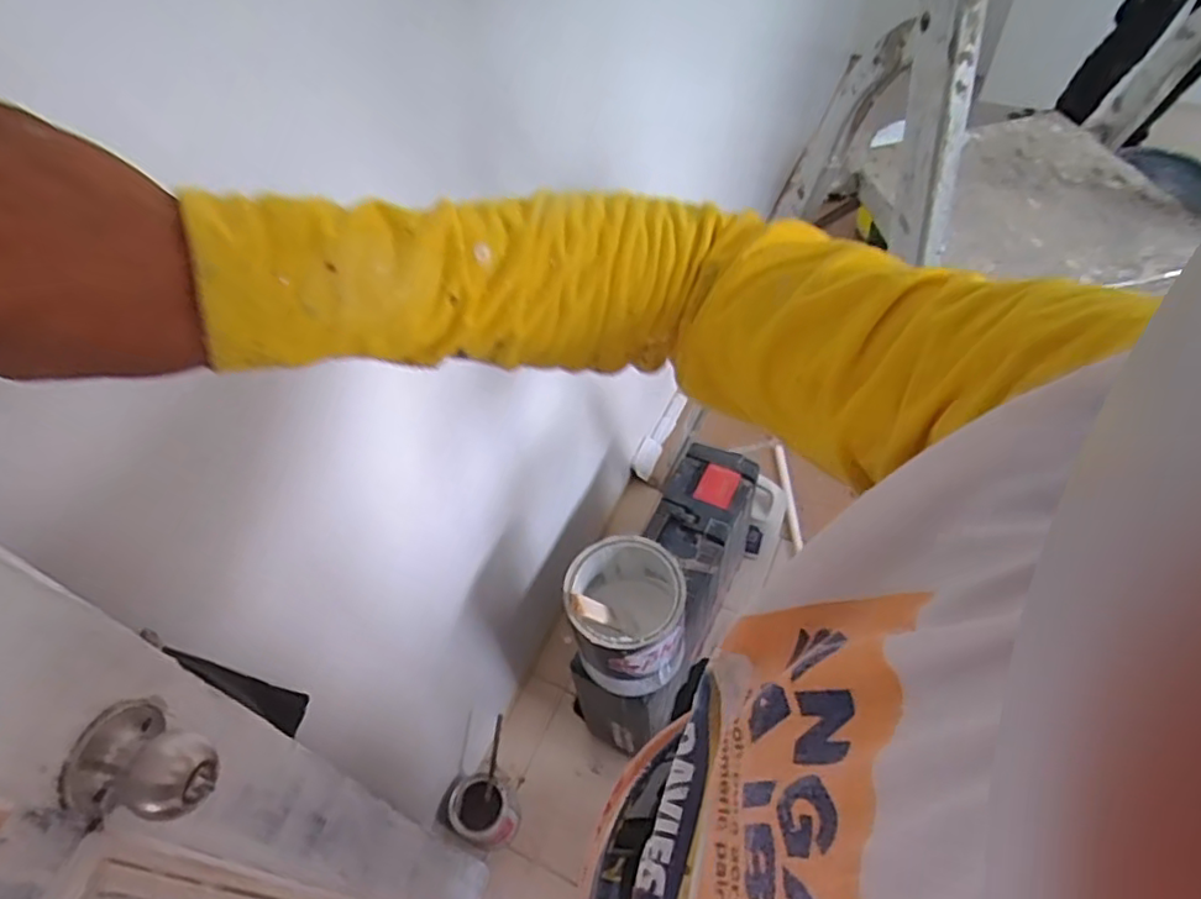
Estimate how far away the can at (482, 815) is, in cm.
135.3
